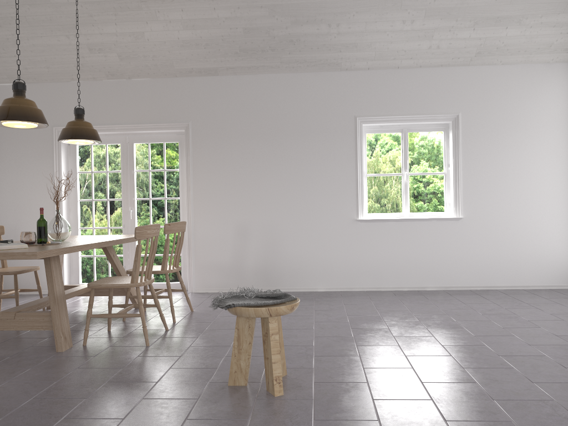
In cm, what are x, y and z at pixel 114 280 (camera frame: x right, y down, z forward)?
(-134, 54, 390)

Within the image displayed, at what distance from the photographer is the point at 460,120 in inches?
229

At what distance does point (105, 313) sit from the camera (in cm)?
490

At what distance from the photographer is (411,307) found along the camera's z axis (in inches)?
191

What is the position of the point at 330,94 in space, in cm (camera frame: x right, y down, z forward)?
(56, -143, 591)

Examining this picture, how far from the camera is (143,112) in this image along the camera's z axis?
19.9ft

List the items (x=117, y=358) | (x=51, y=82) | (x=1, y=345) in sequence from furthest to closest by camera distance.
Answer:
(x=51, y=82) → (x=1, y=345) → (x=117, y=358)

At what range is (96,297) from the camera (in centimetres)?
585

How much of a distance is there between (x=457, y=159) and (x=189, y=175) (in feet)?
10.6

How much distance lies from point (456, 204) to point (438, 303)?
138cm

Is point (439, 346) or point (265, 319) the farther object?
point (439, 346)

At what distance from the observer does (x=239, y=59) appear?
19.0ft

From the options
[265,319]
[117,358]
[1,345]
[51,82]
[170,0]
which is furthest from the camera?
[51,82]

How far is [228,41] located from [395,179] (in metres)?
2.58

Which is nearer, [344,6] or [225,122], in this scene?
[344,6]

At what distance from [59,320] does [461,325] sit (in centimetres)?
317

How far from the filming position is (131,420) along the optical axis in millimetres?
2346

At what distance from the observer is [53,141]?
6116 millimetres

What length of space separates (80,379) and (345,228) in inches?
143

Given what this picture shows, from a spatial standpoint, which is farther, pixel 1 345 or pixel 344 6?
pixel 344 6

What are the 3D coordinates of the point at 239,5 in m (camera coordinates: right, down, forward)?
(-0.47, -2.20, 5.22)

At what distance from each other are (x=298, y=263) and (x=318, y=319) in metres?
1.56

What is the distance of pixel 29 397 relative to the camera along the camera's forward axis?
2674 millimetres
